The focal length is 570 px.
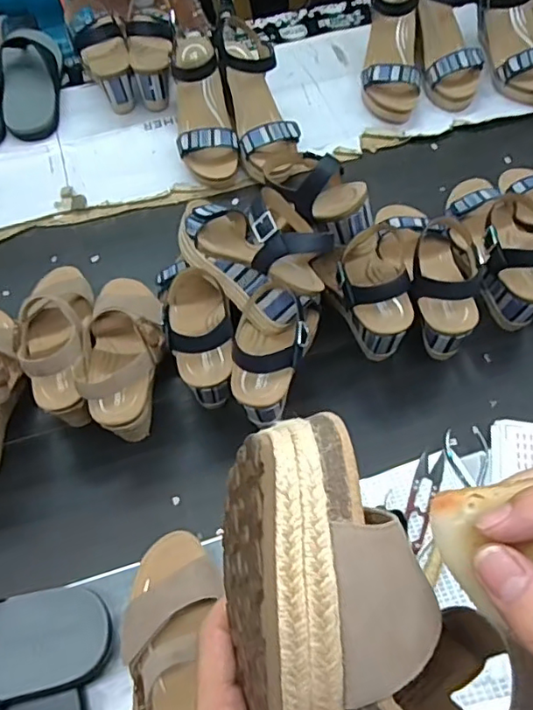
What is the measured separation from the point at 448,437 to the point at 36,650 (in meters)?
0.454

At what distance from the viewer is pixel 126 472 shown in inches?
28.56

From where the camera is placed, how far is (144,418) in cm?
63.8

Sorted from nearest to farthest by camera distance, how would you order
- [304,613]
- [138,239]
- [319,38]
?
[304,613] → [138,239] → [319,38]

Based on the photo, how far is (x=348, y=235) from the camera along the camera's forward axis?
2.202 feet

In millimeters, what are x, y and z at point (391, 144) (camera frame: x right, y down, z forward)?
(207, -349, 948)

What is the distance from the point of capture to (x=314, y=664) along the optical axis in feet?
0.618

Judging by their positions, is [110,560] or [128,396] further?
[110,560]

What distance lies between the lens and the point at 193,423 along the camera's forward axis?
29.87 inches

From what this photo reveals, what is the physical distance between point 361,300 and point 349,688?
0.491 m

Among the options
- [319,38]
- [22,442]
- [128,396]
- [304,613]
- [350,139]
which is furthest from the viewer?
[319,38]

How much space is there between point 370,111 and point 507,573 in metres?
0.932

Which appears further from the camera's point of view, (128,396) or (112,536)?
(112,536)

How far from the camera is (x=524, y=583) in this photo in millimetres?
184

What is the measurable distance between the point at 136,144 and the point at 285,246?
1.572 feet

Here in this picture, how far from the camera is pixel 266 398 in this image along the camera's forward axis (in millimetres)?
601

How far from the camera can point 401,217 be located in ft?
2.506

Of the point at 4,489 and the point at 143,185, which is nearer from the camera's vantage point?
the point at 4,489

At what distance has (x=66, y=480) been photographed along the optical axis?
0.696m

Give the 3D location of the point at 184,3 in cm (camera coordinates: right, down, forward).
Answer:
(-18.4, -78.7, 127.3)

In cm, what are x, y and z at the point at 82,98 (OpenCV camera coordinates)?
(-32.3, -45.2, 99.9)

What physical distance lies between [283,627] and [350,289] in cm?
49.6

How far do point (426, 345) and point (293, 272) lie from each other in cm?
19.0
